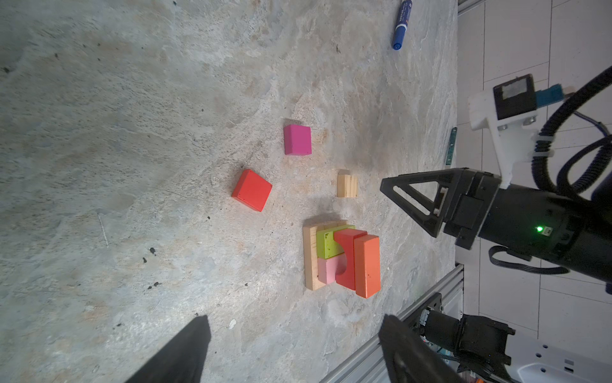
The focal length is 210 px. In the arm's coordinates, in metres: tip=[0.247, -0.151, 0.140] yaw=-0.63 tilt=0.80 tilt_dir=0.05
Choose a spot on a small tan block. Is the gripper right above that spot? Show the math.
Small tan block: pixel (347, 181)
Where the gripper would land: (202, 264)
Offset right in the picture ≈ 0.189 m
Offset up in the picture ≈ 0.081 m
Picture right, in the arm's axes = (cos(yaw), sin(yaw)) = (cos(-0.63), sin(-0.63)) = (0.808, -0.589)
Picture up, in the arm's axes = (-sin(yaw), cos(yaw)) = (0.589, 0.808)
Move = offset right × picture right + offset up × picture up = 0.189 × (0.808, -0.589) + 0.081 × (0.589, 0.808) = (0.200, -0.046) m
Goal = tip + move = (0.247, -0.151) + (0.200, -0.046) = (0.447, -0.197) m
Length of the move = √(0.200² + (-0.046)²) = 0.205 m
Lined up (within 0.02 m)? 0.205 ≥ 0.02, so no
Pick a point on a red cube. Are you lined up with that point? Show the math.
Red cube: pixel (251, 192)
Where the gripper would land: (202, 264)
Offset right in the picture ≈ 0.041 m
Offset up in the picture ≈ 0.062 m
Picture right, in the arm's axes = (cos(yaw), sin(yaw)) = (cos(-0.63), sin(-0.63)) = (0.808, -0.589)
Picture up, in the arm's axes = (-sin(yaw), cos(yaw)) = (0.589, 0.808)
Move = offset right × picture right + offset up × picture up = 0.041 × (0.808, -0.589) + 0.062 × (0.589, 0.808) = (0.070, 0.026) m
Goal = tip + move = (0.247, -0.151) + (0.070, 0.026) = (0.317, -0.125) m
Length of the move = √(0.070² + 0.026²) = 0.075 m
Lined up (within 0.02 m)? 0.075 ≥ 0.02, so no
